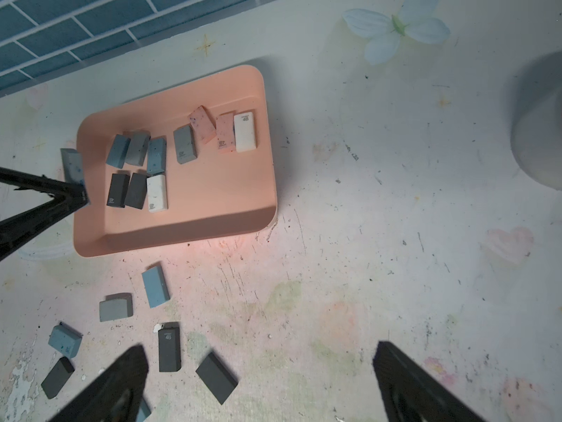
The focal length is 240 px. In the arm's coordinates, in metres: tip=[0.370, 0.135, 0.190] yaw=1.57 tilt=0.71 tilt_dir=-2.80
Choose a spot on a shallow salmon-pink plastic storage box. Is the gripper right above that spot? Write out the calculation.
Shallow salmon-pink plastic storage box: pixel (222, 191)
Going straight down, the gripper lands at: (299, 298)
Gap right in the image ≈ -0.096 m
Gap up in the image ≈ 0.122 m
Image right, in the arm's axes = (cos(yaw), sin(yaw)) = (cos(1.57), sin(1.57)) = (0.001, 1.000)
Image up, in the arm's axes = (-sin(yaw), cos(yaw)) = (-1.000, 0.001)
Move = gap right × image right + gap up × image up = -0.096 × (0.001, 1.000) + 0.122 × (-1.000, 0.001) = (-0.122, -0.096) m
New position = tip + move = (0.370, 0.135) + (-0.122, -0.096) = (0.248, 0.039) m
Distance to move = √((-0.122)² + (-0.096)²) = 0.155 m
Lined up (within 0.02 m)? 0.155 ≥ 0.02, so no
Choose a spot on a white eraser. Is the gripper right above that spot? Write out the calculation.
White eraser: pixel (245, 135)
Going straight down, the gripper lands at: (299, 298)
Gap right in the image ≈ -0.062 m
Gap up in the image ≈ 0.187 m
Image right, in the arm's axes = (cos(yaw), sin(yaw)) = (cos(1.57), sin(1.57)) = (0.001, 1.000)
Image up, in the arm's axes = (-sin(yaw), cos(yaw)) = (-1.000, 0.001)
Move = gap right × image right + gap up × image up = -0.062 × (0.001, 1.000) + 0.187 × (-1.000, 0.001) = (-0.187, -0.062) m
New position = tip + move = (0.370, 0.135) + (-0.187, -0.062) = (0.183, 0.073) m
Distance to move = √((-0.187)² + (-0.062)²) = 0.197 m
Lined up (within 0.02 m)? 0.197 ≥ 0.02, so no
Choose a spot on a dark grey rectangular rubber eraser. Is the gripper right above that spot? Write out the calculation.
Dark grey rectangular rubber eraser: pixel (56, 380)
Going straight down, the gripper lands at: (299, 298)
Gap right in the image ≈ -0.332 m
Gap up in the image ≈ -0.114 m
Image right, in the arm's axes = (cos(yaw), sin(yaw)) = (cos(1.57), sin(1.57)) = (0.001, 1.000)
Image up, in the arm's axes = (-sin(yaw), cos(yaw)) = (-1.000, 0.001)
Move = gap right × image right + gap up × image up = -0.332 × (0.001, 1.000) + (-0.114) × (-1.000, 0.001) = (0.114, -0.332) m
New position = tip + move = (0.370, 0.135) + (0.114, -0.332) = (0.484, -0.197) m
Distance to move = √(0.114² + (-0.332)²) = 0.351 m
Lined up (within 0.02 m)? 0.351 ≥ 0.02, so no
